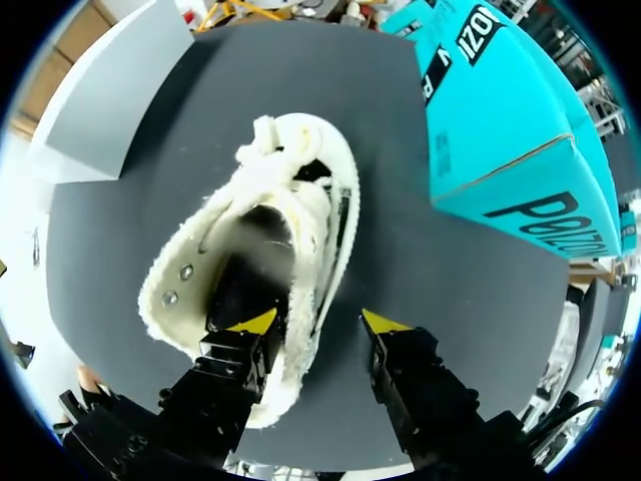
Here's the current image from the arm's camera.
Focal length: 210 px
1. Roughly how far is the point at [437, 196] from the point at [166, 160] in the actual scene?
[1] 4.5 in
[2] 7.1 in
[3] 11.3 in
3
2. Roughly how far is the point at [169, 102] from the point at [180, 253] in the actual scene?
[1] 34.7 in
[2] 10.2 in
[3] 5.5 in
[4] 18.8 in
2
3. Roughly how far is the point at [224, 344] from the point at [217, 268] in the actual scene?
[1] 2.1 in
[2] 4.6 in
1
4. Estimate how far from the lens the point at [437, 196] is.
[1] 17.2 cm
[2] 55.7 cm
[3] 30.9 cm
1
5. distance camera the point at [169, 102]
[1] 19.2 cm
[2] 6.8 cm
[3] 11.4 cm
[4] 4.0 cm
1
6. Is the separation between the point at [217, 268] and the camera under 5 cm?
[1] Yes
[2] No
2
